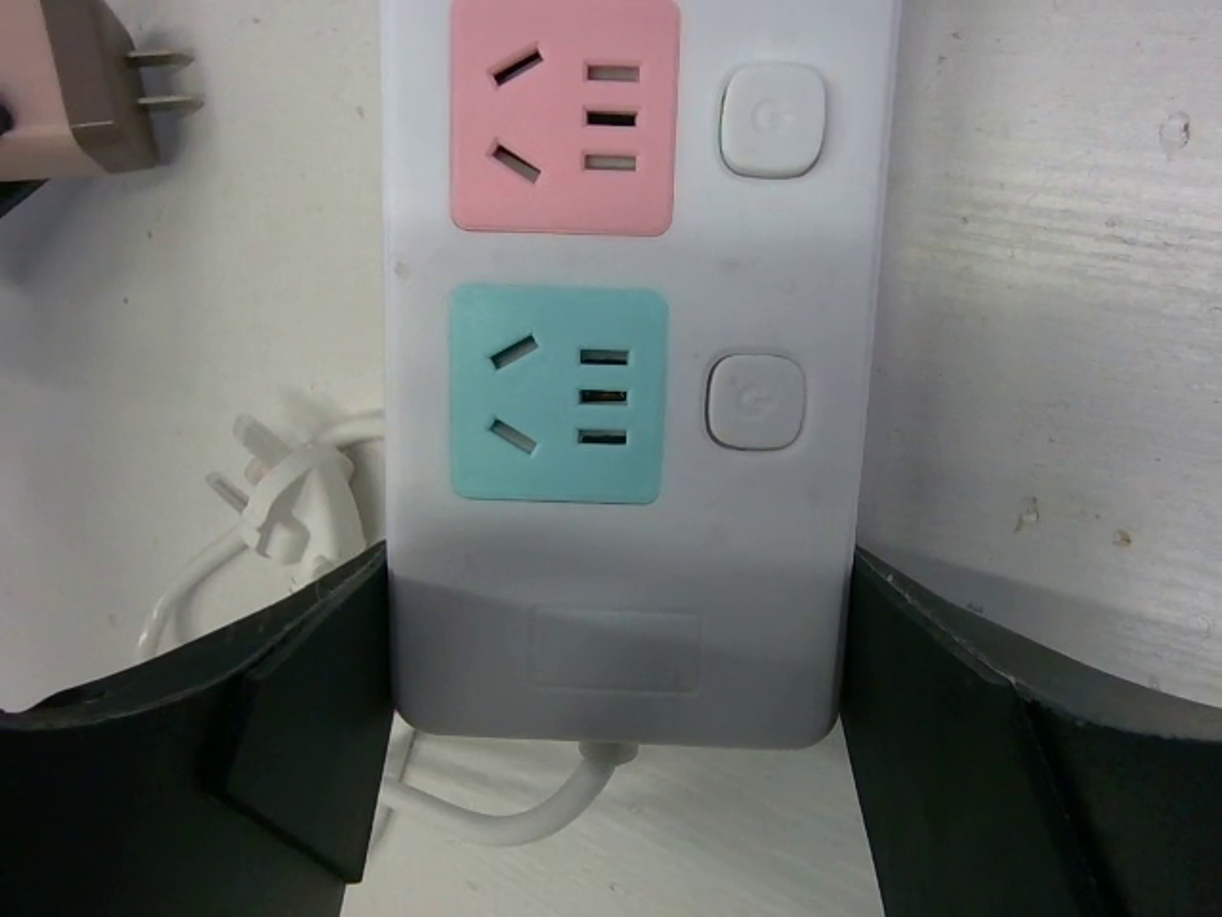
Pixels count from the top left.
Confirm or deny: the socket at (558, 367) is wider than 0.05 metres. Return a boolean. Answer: False
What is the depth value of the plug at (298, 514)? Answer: About 19.5 centimetres
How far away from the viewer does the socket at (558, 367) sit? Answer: About 11.7 centimetres
